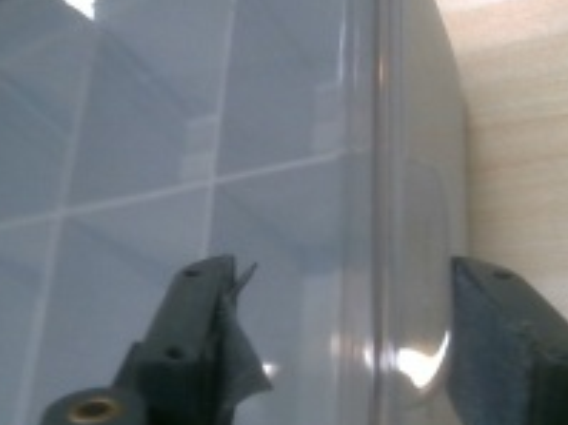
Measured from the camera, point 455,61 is 19cm away.
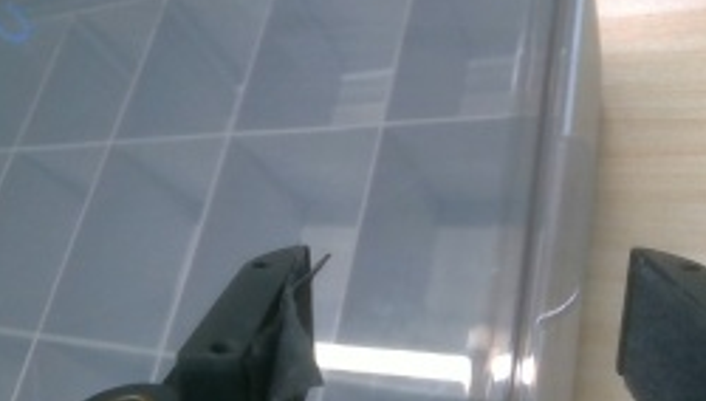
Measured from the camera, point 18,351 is 24cm away.
